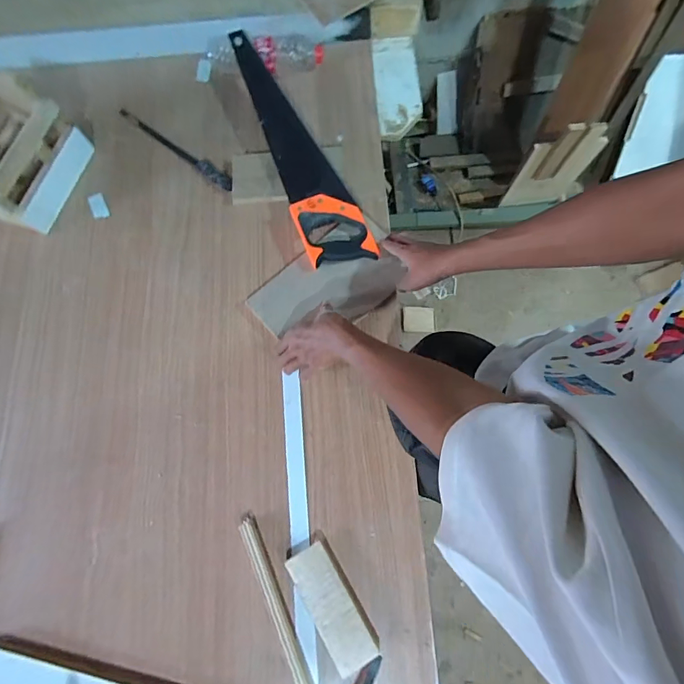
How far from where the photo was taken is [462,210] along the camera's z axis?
1519 millimetres

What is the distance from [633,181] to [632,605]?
385 millimetres

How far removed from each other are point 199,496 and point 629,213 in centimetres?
64.4

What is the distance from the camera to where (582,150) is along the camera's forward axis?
4.083 ft

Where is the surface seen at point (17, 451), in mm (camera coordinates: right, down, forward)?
(-522, 176, 653)

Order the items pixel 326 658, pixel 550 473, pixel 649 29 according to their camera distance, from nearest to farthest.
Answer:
1. pixel 550 473
2. pixel 326 658
3. pixel 649 29

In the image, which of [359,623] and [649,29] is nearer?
[359,623]

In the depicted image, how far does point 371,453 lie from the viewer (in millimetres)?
635

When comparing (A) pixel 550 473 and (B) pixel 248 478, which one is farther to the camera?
(B) pixel 248 478

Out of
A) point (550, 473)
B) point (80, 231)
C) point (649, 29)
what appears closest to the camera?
point (550, 473)

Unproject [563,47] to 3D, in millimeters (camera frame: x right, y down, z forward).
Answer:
(749, -995, 1374)

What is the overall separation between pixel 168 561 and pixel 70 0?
1.038 meters

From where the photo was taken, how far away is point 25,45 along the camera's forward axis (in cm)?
77.4

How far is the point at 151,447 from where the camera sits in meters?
0.634

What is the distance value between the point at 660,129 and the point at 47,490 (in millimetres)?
1924

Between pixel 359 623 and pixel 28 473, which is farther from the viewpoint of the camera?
pixel 28 473

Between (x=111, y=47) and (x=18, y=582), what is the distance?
949 mm

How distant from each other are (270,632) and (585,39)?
5.320ft

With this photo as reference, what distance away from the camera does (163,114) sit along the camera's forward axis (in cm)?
90.8

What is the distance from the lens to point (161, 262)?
0.738 m

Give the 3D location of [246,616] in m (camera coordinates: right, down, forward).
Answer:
(-0.136, 0.388, 0.577)

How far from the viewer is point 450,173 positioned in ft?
5.198

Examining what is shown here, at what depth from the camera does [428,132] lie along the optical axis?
5.230 ft
